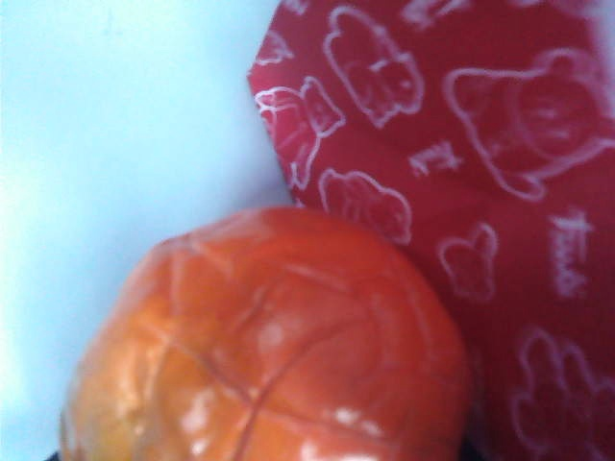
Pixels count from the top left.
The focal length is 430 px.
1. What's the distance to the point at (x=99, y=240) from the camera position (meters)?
The distance between the lens and the point at (x=99, y=240) is 0.130 meters.
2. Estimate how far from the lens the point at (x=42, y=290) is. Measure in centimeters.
Seen from the camera, the point at (x=42, y=290) lies at a depth of 12.4 centimeters.
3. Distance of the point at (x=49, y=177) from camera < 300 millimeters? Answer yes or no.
Yes
